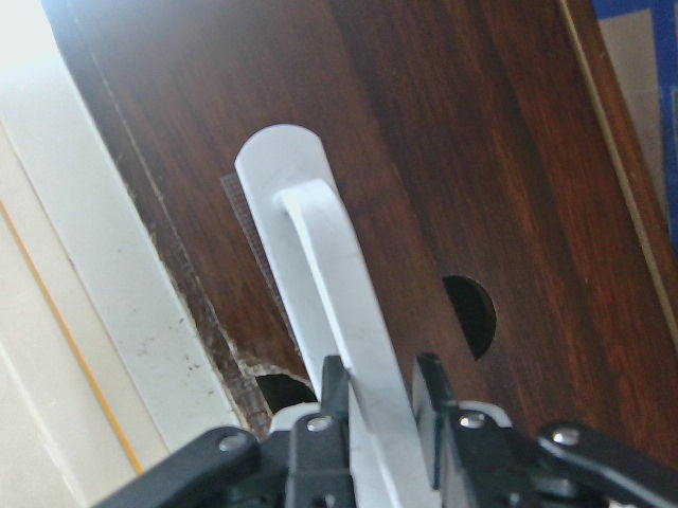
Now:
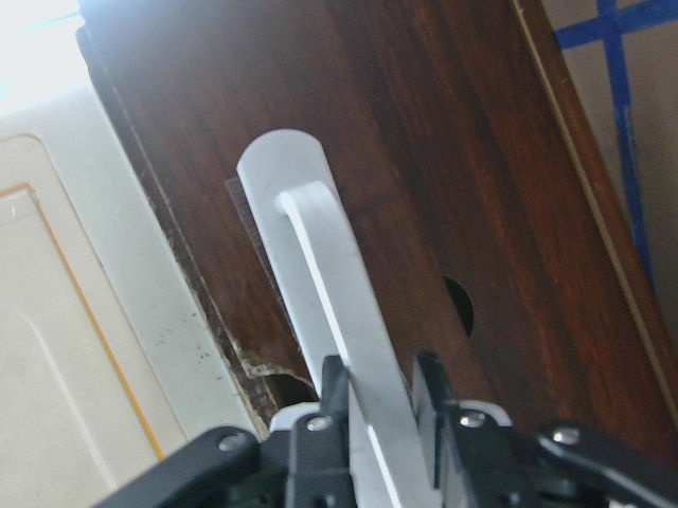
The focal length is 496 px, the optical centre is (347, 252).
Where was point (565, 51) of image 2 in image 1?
[602, 22]
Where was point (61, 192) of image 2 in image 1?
[23, 177]
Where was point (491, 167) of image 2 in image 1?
[518, 153]
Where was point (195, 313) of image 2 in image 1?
[182, 319]
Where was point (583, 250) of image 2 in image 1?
[615, 247]
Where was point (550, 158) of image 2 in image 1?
[583, 143]
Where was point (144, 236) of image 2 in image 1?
[122, 230]
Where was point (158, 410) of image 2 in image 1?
[140, 428]
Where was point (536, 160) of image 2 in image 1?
[568, 145]
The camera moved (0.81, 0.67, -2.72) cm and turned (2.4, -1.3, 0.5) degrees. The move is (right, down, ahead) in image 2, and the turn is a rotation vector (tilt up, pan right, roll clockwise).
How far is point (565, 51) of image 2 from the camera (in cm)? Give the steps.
In image 1: (602, 22)
Lens distortion: small
With the camera's turn undone = (602, 22) rotated by (-2.4, 1.3, -0.5) degrees = (610, 42)
Shift in x = 610 - 565 = 45 px
Pixels from centre = 610 - 347 = 263 px
Depth = (focal length * move right - pixels from centre * move ahead) / shift = (496 * 0.81 - 263 * (-2.72)) / 45 = (401.76 - (-715.36)) / 45 = 1117.12 / 45 = 24.8 cm
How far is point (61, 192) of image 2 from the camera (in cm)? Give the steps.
In image 1: (23, 177)
Lens distortion: small
With the camera's turn undone = (23, 177) rotated by (-2.4, 1.3, -0.5) degrees = (40, 202)
Shift in x = 40 - 61 = -21 px
Pixels from centre = 40 - 347 = -307 px
Depth = (focal length * move right - pixels from centre * move ahead) / shift = (496 * 0.81 - (-307) * (-2.72)) / (-21) = (401.76 - 835.04) / (-21) = -433.28 / (-21) = 20.6 cm
